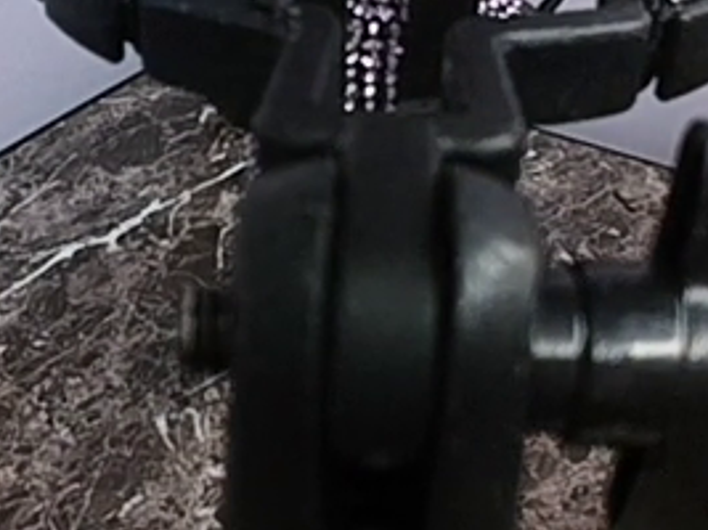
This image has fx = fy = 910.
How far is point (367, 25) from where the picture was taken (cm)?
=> Approximately 10.3 centimeters
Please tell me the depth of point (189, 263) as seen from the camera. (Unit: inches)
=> Approximately 21.6 inches
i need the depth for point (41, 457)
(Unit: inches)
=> Approximately 16.6 inches
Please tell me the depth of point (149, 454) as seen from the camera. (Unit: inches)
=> Approximately 16.9 inches
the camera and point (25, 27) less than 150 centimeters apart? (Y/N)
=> Y
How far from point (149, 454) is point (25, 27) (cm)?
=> Approximately 39.5 centimeters
